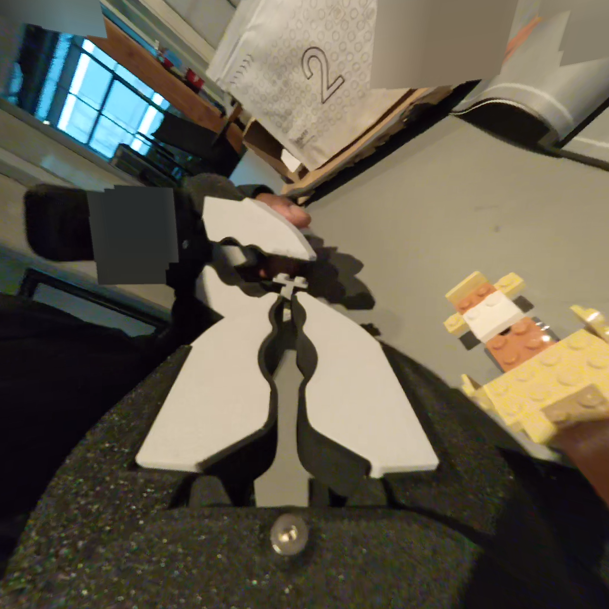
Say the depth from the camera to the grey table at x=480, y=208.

Roughly 18.3 centimetres from the viewpoint.

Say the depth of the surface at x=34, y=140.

Roughly 310.2 centimetres from the viewpoint.

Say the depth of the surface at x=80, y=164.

Roughly 337.0 centimetres from the viewpoint.

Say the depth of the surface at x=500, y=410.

Roughly 9.6 centimetres from the viewpoint.

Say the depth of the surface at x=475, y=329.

Roughly 12.0 centimetres from the viewpoint.

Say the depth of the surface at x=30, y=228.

Roughly 17.2 centimetres from the viewpoint.

